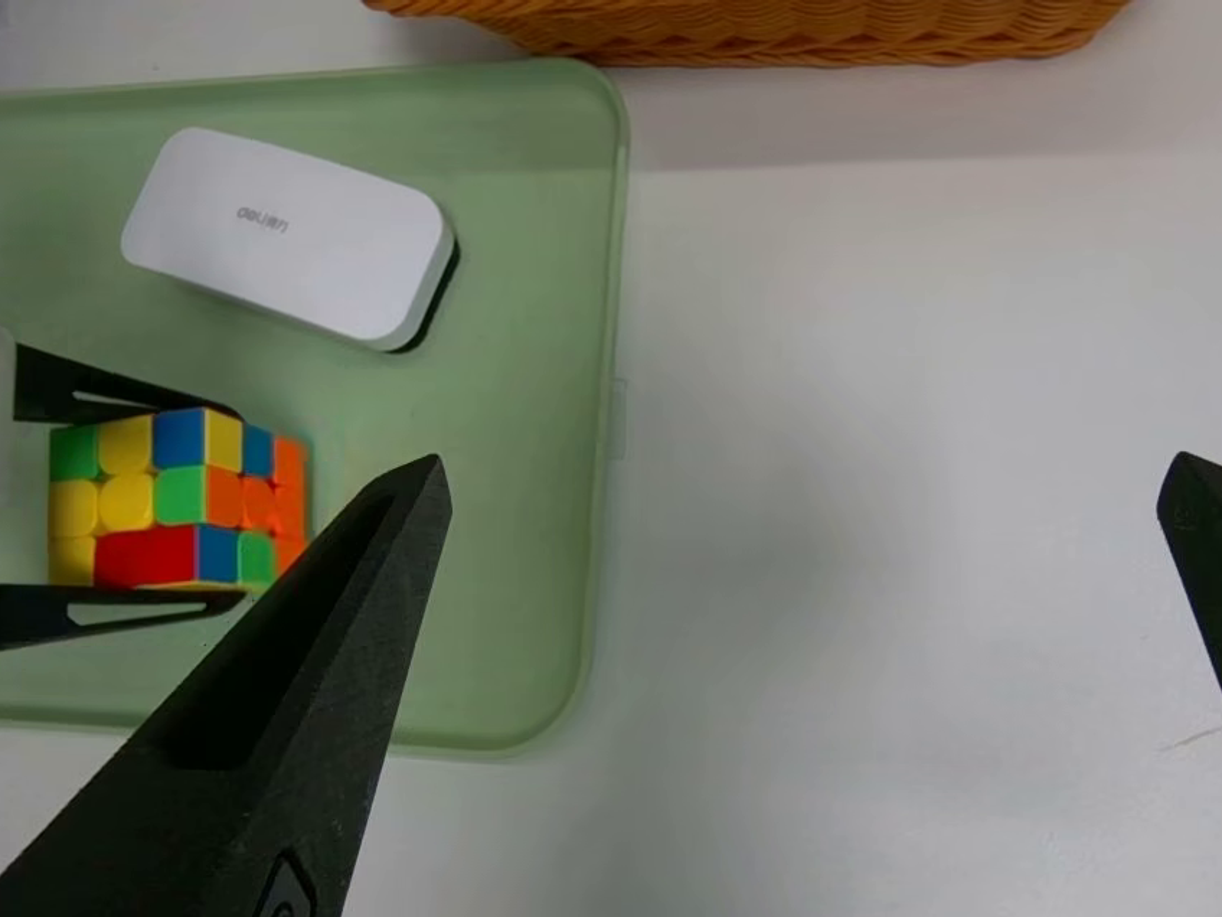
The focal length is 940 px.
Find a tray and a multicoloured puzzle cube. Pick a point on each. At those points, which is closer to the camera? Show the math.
Tray: at (499, 134), depth ≈ 37.5 cm
Multicoloured puzzle cube: at (177, 492), depth ≈ 29.9 cm
Comparison: 29.9 < 37.5
Closer: multicoloured puzzle cube
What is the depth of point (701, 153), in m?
0.36
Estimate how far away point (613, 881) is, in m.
0.31
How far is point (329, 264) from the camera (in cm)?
34.1
